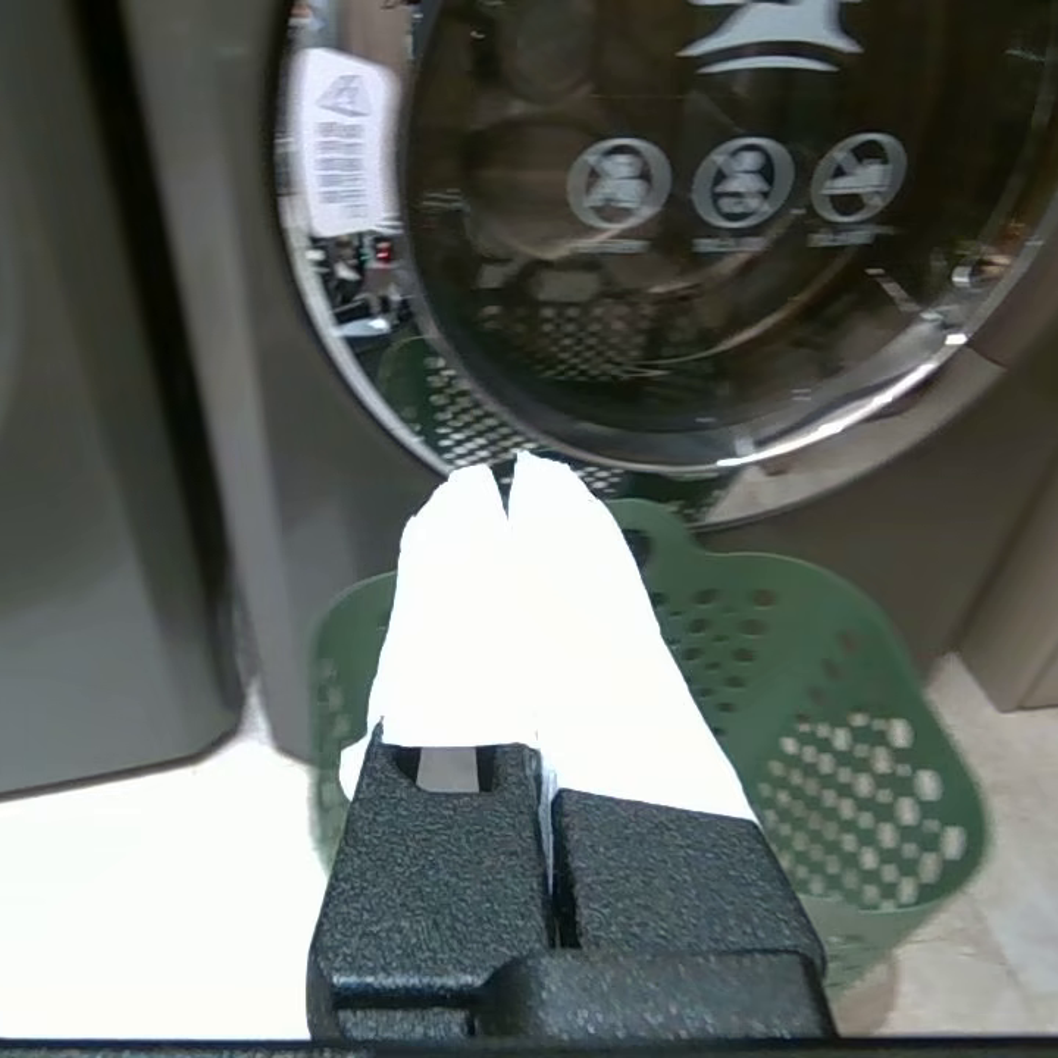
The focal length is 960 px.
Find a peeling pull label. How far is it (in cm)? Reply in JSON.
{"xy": [341, 85], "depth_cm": 49.7}
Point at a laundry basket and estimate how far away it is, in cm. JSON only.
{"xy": [779, 637], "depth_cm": 70.9}
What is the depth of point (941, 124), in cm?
56.0
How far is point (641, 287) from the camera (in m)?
0.600
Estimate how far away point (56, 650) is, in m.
0.770
